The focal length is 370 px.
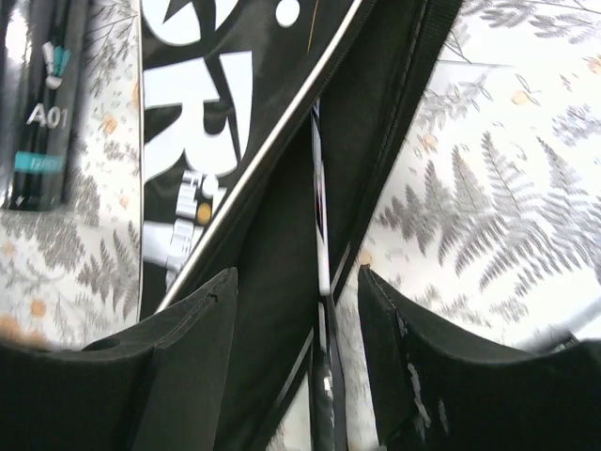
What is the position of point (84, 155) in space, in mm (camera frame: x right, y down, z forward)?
(-195, -67, 329)

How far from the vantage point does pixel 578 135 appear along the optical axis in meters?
0.214

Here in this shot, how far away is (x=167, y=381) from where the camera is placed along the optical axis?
71 mm

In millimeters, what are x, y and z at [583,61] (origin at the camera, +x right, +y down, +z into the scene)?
(162, -96, 210)

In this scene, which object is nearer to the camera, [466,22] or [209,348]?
[209,348]

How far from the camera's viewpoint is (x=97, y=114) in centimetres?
31.9

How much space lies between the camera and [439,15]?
22.9 cm

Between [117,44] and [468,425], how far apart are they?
35.6 cm

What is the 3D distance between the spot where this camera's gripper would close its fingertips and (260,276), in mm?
136

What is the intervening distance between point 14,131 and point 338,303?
0.277m

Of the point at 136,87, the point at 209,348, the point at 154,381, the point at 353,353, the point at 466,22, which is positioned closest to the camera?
the point at 154,381

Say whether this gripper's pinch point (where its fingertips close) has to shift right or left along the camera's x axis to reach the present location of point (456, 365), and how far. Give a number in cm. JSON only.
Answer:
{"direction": "right", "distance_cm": 2.5}

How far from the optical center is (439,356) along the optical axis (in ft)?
0.210

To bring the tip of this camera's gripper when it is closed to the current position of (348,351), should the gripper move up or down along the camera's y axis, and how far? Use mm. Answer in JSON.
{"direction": "down", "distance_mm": 72}

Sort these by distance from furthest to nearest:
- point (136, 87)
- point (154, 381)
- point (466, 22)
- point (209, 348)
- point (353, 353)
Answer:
1. point (136, 87)
2. point (353, 353)
3. point (466, 22)
4. point (209, 348)
5. point (154, 381)

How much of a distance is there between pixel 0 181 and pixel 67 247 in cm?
8.6

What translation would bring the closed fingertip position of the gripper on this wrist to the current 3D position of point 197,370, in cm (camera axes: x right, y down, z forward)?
(-2.4, 1.6, -5.8)

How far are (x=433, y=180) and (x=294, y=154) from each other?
3.82 inches

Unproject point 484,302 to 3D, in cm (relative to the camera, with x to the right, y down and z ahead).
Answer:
(12.1, 4.8, 24.1)

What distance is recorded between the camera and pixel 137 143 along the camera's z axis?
310 mm

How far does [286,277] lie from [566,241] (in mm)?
182

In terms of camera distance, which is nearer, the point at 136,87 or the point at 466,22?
the point at 466,22

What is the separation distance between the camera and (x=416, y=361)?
0.073m

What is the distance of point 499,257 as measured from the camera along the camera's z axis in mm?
235

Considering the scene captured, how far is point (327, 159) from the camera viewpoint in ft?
0.853

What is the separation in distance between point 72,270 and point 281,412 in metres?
0.236
